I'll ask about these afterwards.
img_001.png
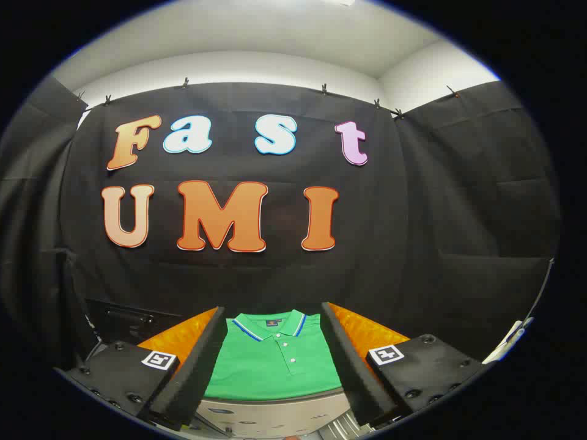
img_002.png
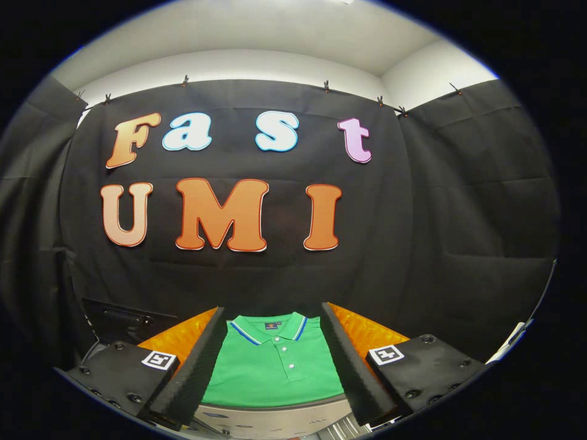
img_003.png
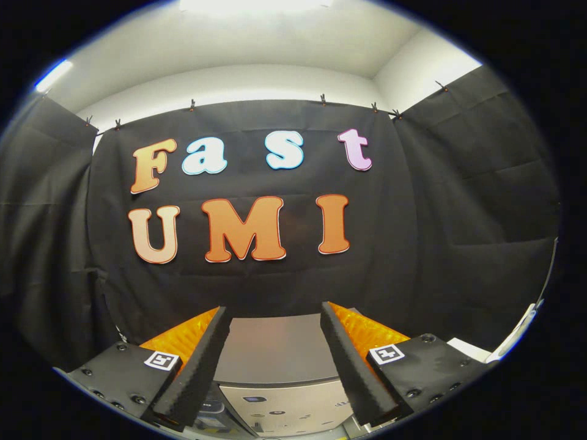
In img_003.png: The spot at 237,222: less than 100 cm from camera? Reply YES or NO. YES
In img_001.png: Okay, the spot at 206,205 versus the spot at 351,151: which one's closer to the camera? The spot at 206,205
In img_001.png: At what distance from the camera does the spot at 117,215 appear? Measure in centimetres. 62.0 cm
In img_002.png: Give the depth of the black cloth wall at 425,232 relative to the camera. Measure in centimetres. 89.8 cm
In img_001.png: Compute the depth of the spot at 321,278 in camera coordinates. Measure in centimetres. 89.1 cm
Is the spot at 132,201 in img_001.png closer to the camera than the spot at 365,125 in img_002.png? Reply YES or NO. YES
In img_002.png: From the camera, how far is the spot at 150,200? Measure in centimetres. 65.8 cm
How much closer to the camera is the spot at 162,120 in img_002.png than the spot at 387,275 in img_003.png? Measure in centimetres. 27.8 cm
